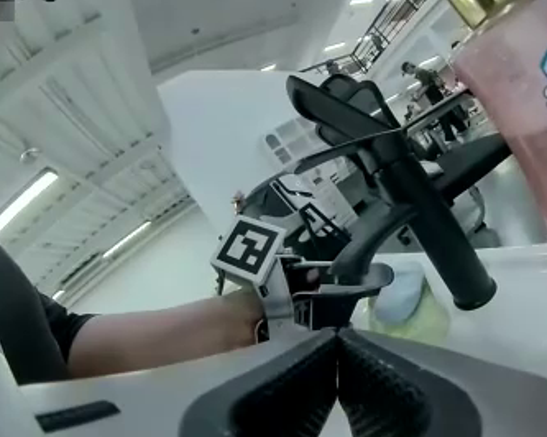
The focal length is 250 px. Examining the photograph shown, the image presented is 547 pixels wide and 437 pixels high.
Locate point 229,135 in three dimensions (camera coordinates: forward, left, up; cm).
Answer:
(365.6, 68.2, 121.4)

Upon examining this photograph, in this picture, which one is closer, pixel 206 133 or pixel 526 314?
pixel 526 314

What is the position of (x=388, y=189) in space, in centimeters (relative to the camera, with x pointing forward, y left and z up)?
(19.6, -9.7, 2.5)

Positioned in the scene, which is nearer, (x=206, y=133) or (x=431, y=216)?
(x=431, y=216)

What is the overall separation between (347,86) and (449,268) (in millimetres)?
1429

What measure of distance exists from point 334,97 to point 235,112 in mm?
3526

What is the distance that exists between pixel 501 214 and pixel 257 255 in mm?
1477

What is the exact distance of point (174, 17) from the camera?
15.088 ft

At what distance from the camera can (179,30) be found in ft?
16.553

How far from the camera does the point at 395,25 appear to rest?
17.302ft

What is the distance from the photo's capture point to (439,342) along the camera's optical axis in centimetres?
18.9

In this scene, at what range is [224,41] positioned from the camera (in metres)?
6.283

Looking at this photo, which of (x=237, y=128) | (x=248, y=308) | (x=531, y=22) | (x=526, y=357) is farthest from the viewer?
(x=237, y=128)

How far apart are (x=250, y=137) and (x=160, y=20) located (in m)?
3.718

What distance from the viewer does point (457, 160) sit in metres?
0.709

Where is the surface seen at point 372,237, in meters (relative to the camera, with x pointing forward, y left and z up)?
(0.193, -0.080, -0.016)

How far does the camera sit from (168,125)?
3.056m

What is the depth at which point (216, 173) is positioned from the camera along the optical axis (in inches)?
131.71

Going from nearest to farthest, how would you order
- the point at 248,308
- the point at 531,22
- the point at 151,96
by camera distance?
the point at 531,22, the point at 248,308, the point at 151,96

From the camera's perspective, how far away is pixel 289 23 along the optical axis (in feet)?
22.046

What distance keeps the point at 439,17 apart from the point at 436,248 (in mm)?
6753

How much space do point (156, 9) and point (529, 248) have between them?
21.153ft

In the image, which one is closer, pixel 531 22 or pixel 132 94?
pixel 531 22
